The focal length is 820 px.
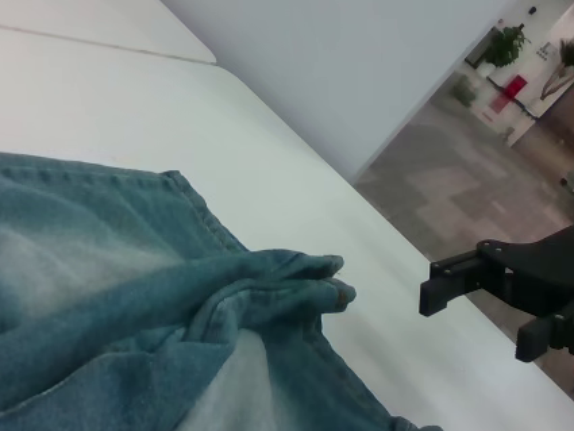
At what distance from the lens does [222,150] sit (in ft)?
2.40

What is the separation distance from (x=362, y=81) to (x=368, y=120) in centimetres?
4.4

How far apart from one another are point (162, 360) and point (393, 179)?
3.75 metres

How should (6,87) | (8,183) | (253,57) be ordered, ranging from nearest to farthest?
(8,183), (6,87), (253,57)

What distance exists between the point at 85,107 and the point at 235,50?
1.273ft

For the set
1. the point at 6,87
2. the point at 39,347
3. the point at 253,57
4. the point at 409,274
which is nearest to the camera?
the point at 39,347

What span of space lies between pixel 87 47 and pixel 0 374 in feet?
1.50

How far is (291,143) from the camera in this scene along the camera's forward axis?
0.89m

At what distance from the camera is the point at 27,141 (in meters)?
0.51

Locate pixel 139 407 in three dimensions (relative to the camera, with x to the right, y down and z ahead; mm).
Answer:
(-58, 76, 325)

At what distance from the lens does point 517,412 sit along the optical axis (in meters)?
0.72

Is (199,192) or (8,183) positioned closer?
(8,183)

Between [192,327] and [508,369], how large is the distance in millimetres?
464

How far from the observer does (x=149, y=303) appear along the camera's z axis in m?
0.40

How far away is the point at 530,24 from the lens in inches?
242.20

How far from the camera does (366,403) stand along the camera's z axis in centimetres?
51.8

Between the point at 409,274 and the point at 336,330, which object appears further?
the point at 409,274

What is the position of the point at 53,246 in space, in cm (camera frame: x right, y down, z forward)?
(-12.2, 1.6, 42.9)

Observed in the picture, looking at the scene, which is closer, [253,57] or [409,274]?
[409,274]

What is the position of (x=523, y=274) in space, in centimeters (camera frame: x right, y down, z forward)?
(13.1, 3.3, 46.1)

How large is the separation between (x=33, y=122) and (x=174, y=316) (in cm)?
19.4

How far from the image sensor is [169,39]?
34.98 inches

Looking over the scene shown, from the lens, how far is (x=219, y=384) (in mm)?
383
